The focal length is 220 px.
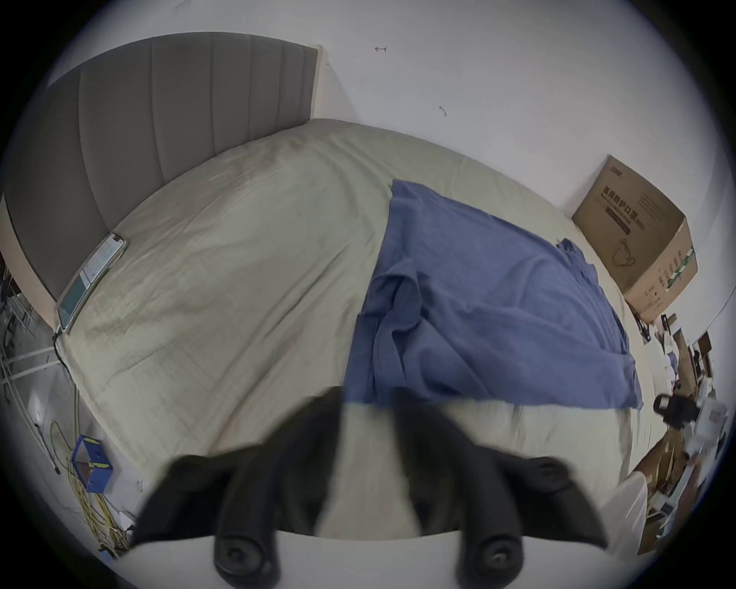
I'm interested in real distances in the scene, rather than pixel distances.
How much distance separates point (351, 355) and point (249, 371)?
8.0cm

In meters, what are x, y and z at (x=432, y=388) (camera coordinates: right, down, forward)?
(0.047, 0.068, 0.146)

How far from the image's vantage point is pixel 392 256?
0.243 m

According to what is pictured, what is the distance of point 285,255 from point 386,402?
172mm

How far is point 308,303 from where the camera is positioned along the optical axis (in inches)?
7.38

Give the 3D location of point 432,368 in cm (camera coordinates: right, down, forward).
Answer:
(4.7, 5.3, 14.9)

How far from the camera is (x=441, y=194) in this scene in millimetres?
395

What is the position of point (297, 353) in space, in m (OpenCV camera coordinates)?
(-0.055, 0.045, 0.158)

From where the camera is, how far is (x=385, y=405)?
142 mm

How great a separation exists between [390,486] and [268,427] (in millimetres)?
92

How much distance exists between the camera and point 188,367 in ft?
0.419

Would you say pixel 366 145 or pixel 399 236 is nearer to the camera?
pixel 399 236

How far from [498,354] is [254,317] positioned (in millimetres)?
216

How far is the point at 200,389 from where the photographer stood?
121 millimetres

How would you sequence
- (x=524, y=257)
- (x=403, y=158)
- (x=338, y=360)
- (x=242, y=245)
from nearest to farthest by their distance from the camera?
(x=338, y=360), (x=242, y=245), (x=524, y=257), (x=403, y=158)

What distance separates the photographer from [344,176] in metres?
0.356

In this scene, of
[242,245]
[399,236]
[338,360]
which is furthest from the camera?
[399,236]

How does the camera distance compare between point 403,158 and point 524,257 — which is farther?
point 403,158

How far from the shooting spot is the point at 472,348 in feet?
0.554

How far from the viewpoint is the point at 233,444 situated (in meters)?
0.106

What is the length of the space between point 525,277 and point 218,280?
0.411 m

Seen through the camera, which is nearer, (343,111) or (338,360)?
(338,360)

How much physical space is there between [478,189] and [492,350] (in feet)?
1.643
